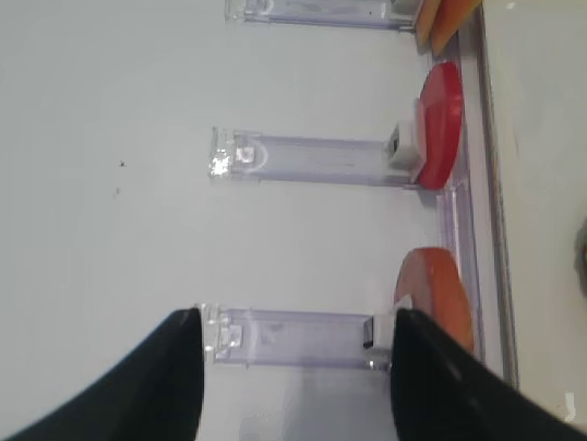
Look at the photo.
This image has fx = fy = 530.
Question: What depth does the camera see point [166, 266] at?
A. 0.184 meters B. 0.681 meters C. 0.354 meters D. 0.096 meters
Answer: C

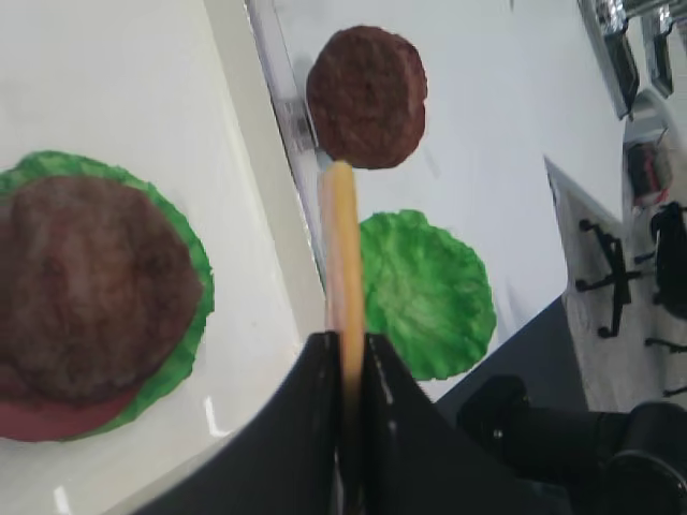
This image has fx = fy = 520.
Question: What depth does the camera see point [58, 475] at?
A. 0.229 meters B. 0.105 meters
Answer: A

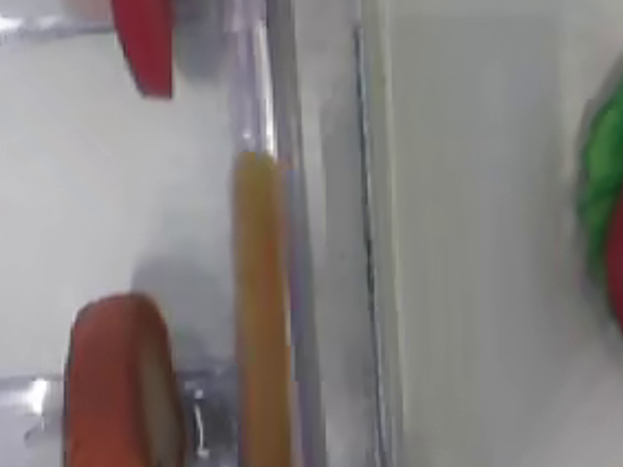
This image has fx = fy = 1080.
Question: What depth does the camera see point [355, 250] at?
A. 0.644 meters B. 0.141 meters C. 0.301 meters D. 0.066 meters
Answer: C

